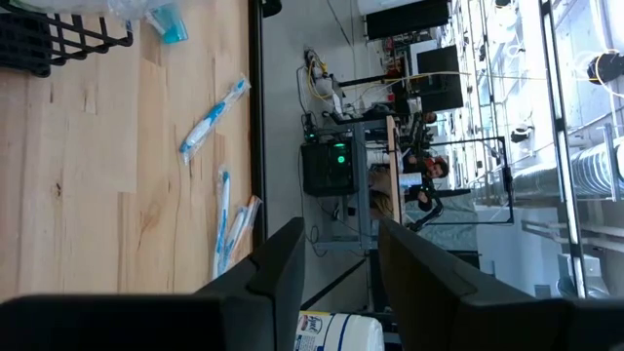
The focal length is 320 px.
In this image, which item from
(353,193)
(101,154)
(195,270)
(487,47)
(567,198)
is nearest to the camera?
(101,154)

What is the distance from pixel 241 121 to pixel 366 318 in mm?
351

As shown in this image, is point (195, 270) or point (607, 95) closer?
point (195, 270)

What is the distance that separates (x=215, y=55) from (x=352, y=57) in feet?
17.386

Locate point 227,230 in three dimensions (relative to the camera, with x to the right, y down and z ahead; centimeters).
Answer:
(-12.3, 7.9, 46.2)

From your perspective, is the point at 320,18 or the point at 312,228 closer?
the point at 312,228

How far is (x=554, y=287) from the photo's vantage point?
156.49 inches

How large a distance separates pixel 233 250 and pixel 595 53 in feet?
14.911

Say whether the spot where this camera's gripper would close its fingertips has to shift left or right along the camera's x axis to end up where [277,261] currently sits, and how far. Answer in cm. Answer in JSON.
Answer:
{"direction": "left", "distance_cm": 1.8}

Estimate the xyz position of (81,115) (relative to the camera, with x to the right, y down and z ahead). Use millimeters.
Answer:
(-204, -54, 277)

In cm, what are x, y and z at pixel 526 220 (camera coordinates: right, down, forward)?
(292.1, 59.8, 426.2)

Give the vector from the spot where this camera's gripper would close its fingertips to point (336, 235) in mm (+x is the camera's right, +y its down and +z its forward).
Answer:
(284, 674, 3632)

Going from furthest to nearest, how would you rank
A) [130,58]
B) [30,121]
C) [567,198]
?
[567,198] → [130,58] → [30,121]

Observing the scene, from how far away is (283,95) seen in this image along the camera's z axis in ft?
9.349

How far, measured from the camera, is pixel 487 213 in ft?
11.678

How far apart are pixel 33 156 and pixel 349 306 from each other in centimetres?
446.9

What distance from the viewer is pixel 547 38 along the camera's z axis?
3828 millimetres

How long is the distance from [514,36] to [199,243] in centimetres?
498.8

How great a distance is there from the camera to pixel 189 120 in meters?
0.409

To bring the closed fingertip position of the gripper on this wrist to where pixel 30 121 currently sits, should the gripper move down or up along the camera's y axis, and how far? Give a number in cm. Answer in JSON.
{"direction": "up", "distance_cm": 6.1}

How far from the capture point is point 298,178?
306.3cm

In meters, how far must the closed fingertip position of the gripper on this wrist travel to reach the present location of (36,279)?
0.261

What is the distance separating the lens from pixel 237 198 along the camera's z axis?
0.495 metres

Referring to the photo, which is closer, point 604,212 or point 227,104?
point 227,104

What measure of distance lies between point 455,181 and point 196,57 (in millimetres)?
3863

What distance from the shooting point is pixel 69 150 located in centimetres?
26.6

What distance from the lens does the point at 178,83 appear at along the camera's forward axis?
0.394 m
